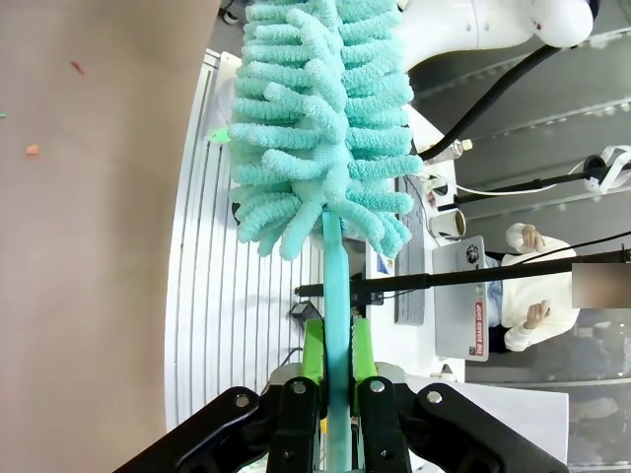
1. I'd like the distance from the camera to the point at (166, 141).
Around 49 cm.
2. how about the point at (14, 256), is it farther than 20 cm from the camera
Yep
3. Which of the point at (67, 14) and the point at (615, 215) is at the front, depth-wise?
The point at (67, 14) is nearer.
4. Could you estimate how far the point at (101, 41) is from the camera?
42 cm from the camera.
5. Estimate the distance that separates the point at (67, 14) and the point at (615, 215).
They're about 260 cm apart.
